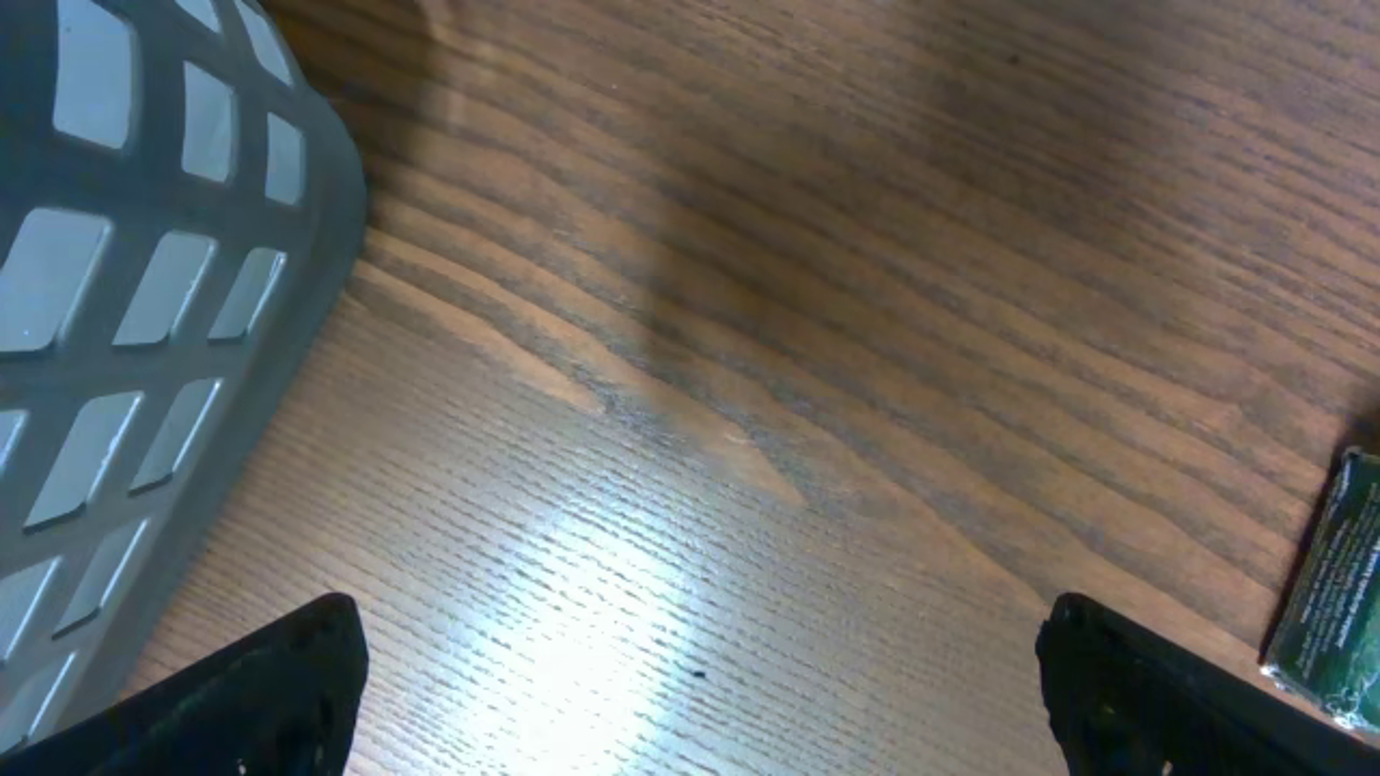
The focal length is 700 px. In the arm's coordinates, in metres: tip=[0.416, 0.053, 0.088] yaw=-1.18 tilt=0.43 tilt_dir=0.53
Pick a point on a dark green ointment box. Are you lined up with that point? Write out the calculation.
Dark green ointment box: pixel (1325, 645)
Where the gripper would land: (715, 500)
Gap right in the picture ≈ 0.152 m
Gap up in the picture ≈ -0.029 m
Picture right, in the arm's axes = (cos(yaw), sin(yaw)) = (cos(-1.18), sin(-1.18)) = (0.381, -0.925)
Picture up, in the arm's axes = (-sin(yaw), cos(yaw)) = (0.925, 0.381)
Move = gap right * picture right + gap up * picture up = 0.152 * (0.381, -0.925) + (-0.029) * (0.925, 0.381) = (0.031, -0.152) m
Target = tip + move = (0.416, 0.053) + (0.031, -0.152) = (0.447, -0.099) m
Length of the move = sqrt(0.031^2 + (-0.152)^2) = 0.155 m
Lined up (within 0.02 m)? 0.155 >= 0.02, so no
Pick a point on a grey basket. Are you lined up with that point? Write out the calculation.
Grey basket: pixel (184, 179)
Where the gripper would land: (715, 500)
Gap right in the picture ≈ -0.090 m
Gap up in the picture ≈ 0.068 m
Picture right, in the arm's axes = (cos(yaw), sin(yaw)) = (cos(-1.18), sin(-1.18)) = (0.381, -0.925)
Picture up, in the arm's axes = (-sin(yaw), cos(yaw)) = (0.925, 0.381)
Move = gap right * picture right + gap up * picture up = -0.090 * (0.381, -0.925) + 0.068 * (0.925, 0.381) = (0.029, 0.109) m
Target = tip + move = (0.416, 0.053) + (0.029, 0.109) = (0.445, 0.162) m
Length of the move = sqrt(0.029^2 + 0.109^2) = 0.113 m
Lined up (within 0.02 m)? 0.113 >= 0.02, so no
